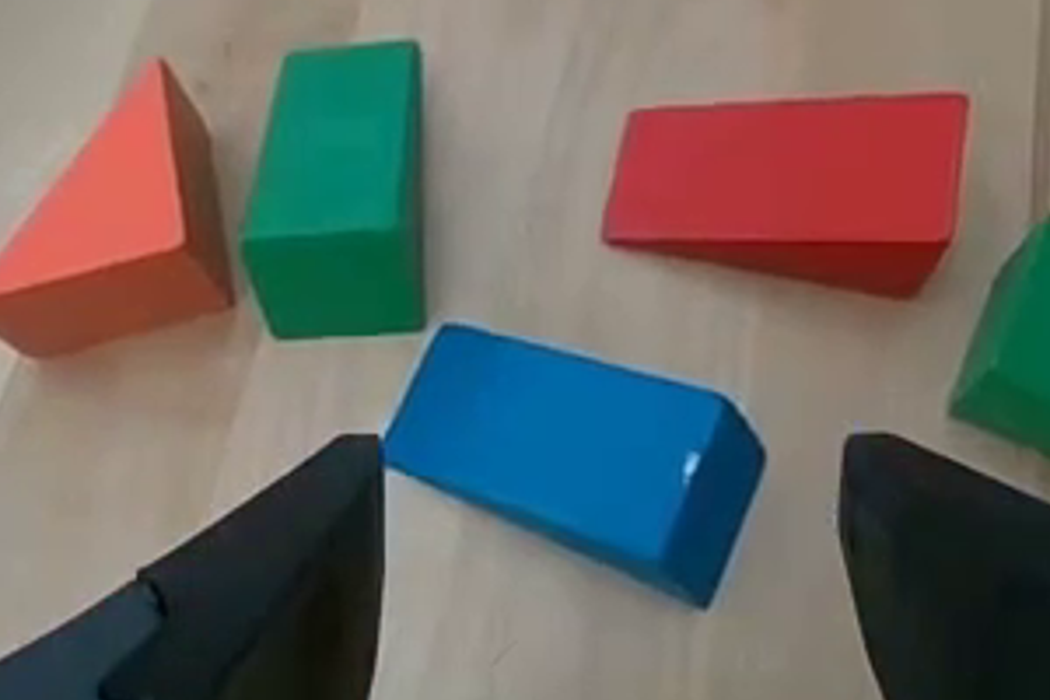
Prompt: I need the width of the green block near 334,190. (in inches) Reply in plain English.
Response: Just about 1.2 in.

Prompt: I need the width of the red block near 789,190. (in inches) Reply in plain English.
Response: Just about 1.3 in.

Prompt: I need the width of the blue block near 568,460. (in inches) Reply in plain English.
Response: Just about 1.2 in.

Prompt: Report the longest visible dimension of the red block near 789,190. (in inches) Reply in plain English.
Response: Estimated 2.5 in.

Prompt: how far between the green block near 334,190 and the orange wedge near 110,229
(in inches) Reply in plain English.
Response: Just about 1.6 in.

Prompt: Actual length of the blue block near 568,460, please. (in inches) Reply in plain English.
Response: Around 2.5 in, longest side.

